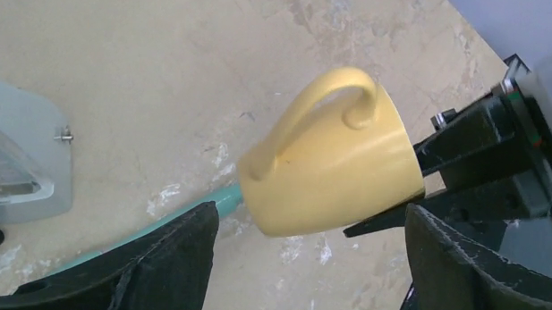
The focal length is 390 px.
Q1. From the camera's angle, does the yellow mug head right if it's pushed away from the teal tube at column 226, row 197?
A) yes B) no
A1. A) yes

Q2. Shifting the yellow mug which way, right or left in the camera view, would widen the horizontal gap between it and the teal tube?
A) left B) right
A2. B) right

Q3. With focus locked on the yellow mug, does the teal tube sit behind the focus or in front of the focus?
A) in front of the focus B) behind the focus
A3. B) behind the focus

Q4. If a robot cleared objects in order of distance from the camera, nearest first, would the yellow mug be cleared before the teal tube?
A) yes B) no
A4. A) yes

